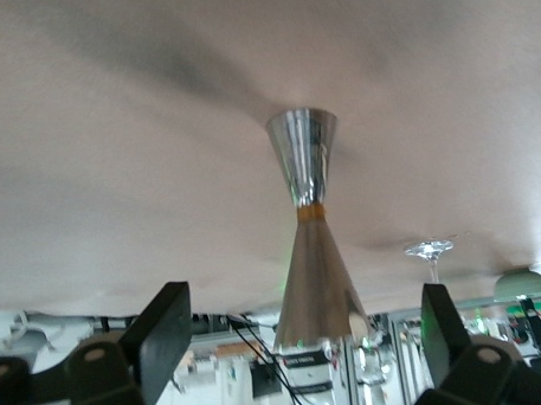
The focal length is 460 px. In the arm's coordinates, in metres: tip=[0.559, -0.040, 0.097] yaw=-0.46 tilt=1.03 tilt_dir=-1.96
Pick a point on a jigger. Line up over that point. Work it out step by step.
Jigger: at (306, 231)
Where the gripper would land: (281, 76)
Gap right in the picture ≈ 0.002 m
Gap up in the picture ≈ -0.051 m
Picture right, in the arm's axes = (cos(yaw), sin(yaw)) = (cos(-0.46), sin(-0.46)) = (0.896, -0.444)
Picture up, in the arm's axes = (-sin(yaw), cos(yaw)) = (0.444, 0.896)
Move = gap right · picture right + gap up · picture up = 0.002 · (0.896, -0.444) + (-0.051) · (0.444, 0.896) = (-0.021, -0.047) m
Target = tip + move = (0.559, -0.040) + (-0.021, -0.047) = (0.538, -0.087) m
Length of the move = √((-0.021)² + (-0.047)²) = 0.051 m
Already lined up (within 0.02 m)? 0.051 ≥ 0.02, so no
